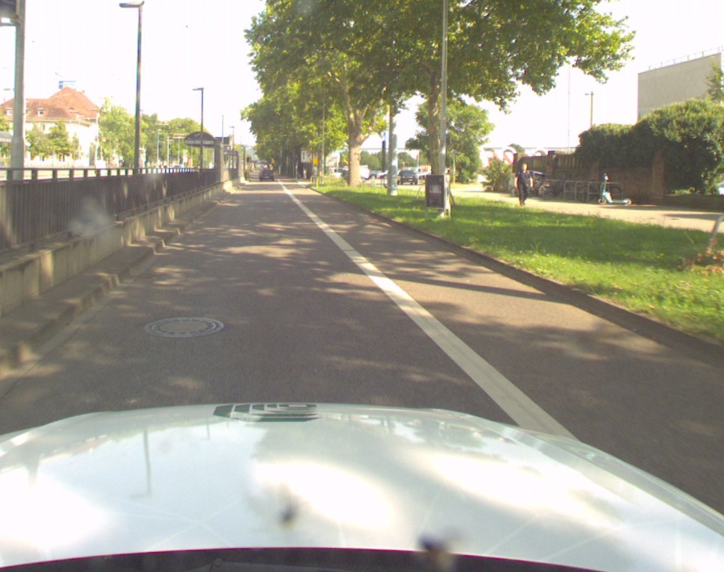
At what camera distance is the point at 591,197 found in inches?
1096

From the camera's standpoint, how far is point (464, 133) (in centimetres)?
6410

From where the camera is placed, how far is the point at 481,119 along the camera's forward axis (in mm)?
64026

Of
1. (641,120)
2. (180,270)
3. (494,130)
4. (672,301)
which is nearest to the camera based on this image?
(672,301)

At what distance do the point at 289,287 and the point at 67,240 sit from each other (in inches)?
116

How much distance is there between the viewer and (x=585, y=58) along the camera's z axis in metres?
24.4

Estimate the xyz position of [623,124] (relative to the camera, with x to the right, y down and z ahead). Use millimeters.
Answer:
(11339, -7178, 29411)

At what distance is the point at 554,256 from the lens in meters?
10.2

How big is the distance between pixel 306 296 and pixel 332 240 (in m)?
6.05

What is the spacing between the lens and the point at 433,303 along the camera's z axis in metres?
7.32

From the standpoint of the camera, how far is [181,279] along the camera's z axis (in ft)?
28.4

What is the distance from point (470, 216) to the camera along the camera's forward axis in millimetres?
17730

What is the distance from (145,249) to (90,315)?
4335mm

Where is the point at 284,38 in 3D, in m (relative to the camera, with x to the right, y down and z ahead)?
(-2.88, -9.00, 22.12)

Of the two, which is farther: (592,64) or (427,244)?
(592,64)

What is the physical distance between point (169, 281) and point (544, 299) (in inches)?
186

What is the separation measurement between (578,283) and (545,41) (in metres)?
15.0

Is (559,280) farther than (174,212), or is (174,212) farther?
(174,212)

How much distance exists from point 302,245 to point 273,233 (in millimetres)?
2445

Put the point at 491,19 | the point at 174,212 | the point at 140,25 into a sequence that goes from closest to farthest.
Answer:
1. the point at 140,25
2. the point at 174,212
3. the point at 491,19

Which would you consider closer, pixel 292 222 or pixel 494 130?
pixel 292 222

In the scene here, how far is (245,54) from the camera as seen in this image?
42.5 meters

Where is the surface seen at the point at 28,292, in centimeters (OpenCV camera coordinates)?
(-350, 10, 627)
